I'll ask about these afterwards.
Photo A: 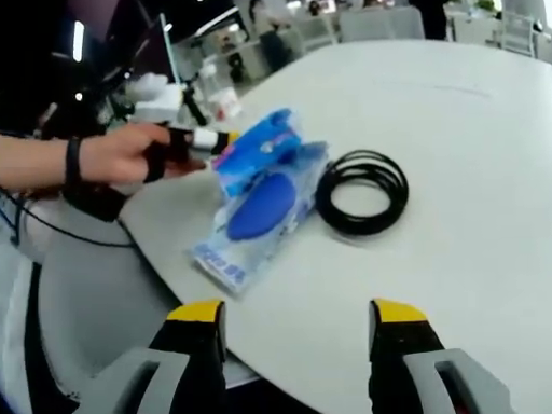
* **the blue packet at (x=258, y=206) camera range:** 0.29 m.
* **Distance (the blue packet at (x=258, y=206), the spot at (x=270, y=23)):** 3.70 m.
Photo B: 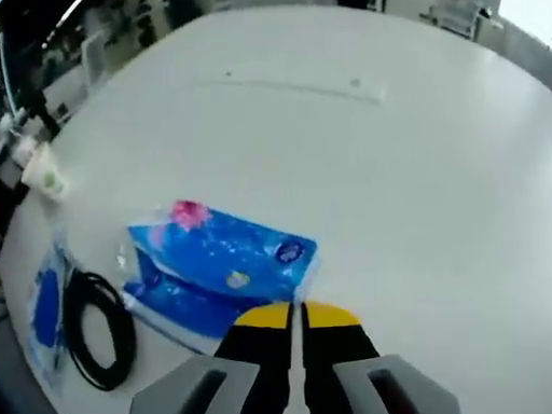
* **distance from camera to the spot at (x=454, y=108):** 0.22 m.
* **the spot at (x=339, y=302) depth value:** 0.14 m.
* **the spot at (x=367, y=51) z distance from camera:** 0.31 m.
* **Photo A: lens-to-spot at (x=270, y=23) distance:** 2.68 m.
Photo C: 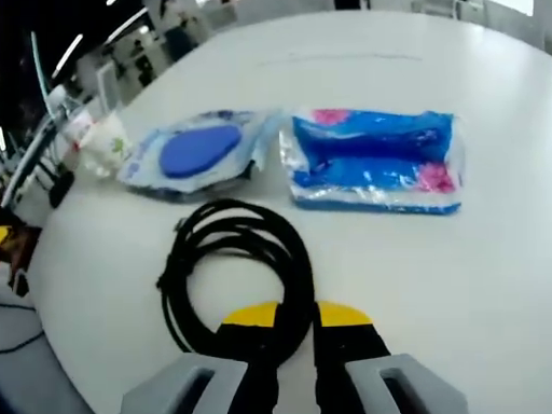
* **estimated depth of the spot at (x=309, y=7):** 0.68 m.
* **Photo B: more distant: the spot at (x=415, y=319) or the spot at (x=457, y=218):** The spot at (x=457, y=218).
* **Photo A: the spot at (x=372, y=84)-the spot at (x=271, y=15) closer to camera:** The spot at (x=372, y=84).
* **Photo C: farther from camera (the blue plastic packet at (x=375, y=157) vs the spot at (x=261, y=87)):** The spot at (x=261, y=87).
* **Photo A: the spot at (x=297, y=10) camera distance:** 2.53 m.
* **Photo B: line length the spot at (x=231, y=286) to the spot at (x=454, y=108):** 0.34 m.
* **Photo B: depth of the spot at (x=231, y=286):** 0.14 m.
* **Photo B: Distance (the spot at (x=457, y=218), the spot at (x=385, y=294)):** 0.10 m.
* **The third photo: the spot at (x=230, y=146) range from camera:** 0.21 m.
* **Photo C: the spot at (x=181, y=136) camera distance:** 0.25 m.
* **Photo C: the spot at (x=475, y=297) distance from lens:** 0.09 m.
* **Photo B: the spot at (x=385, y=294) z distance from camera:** 0.14 m.
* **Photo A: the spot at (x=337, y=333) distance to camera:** 0.16 m.
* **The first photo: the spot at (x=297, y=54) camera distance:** 3.01 m.
